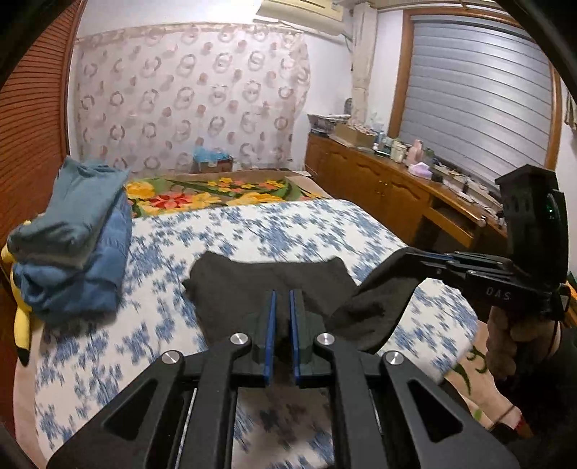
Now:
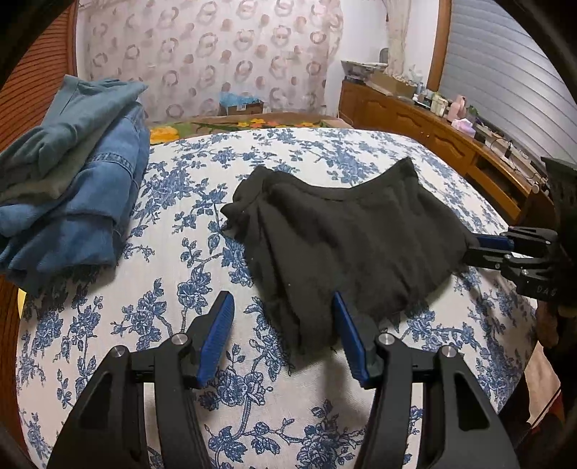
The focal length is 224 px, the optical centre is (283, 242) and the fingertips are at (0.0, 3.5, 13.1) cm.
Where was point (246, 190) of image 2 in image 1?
[197, 267]
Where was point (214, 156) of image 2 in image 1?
[178, 235]
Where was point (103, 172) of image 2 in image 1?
[107, 254]
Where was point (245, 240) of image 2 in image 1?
[195, 301]
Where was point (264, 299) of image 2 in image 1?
[204, 336]
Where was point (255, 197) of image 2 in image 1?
[201, 273]
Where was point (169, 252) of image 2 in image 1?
[149, 306]
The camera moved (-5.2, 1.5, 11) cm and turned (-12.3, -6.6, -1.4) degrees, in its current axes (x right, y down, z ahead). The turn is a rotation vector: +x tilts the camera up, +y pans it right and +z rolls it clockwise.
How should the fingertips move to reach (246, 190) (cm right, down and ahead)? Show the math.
Match in image 1: (197, 267)
Lens distortion: too large to triangulate
Estimated depth ≈ 18.7 cm
Right of the camera ≈ -3.2 cm
Down from the camera ≈ -4.5 cm
From the fingertips = (right, down, depth) − fingertips = (-3.2, -4.5, 18.7) − (0.0, 3.5, 13.1) = (-3.2, -8.0, 5.6) cm
Would closing now pinch that exact spot? no
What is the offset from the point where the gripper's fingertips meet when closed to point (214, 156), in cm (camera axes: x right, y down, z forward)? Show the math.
Match in image 1: (178, 235)
Lens distortion: too large to triangulate
Estimated depth ≈ 27.1 cm
Right of the camera ≈ -9.2 cm
Down from the camera ≈ -11.4 cm
From the fingertips = (right, down, depth) − fingertips = (-9.2, -11.4, 27.1) − (0.0, 3.5, 13.1) = (-9.2, -14.9, 14.0) cm
Would closing now pinch that exact spot? no
